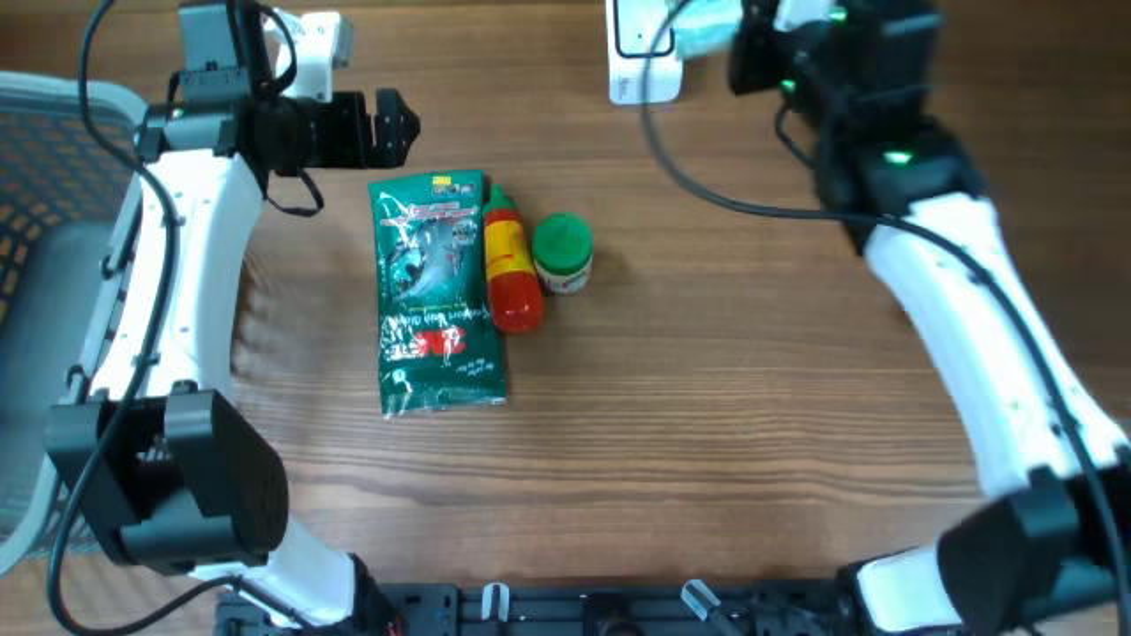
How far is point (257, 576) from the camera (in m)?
0.537
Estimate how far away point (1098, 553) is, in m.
0.441
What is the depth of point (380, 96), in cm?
70.8
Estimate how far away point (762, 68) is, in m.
0.623
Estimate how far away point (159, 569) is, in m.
0.490
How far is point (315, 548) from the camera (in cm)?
63.1
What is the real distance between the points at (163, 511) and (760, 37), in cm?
51.3
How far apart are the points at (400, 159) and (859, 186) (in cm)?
39.7
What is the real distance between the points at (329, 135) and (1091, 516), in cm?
61.4
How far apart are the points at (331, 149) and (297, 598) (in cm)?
36.8
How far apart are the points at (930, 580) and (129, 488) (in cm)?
52.2
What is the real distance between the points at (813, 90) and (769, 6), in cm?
8.6
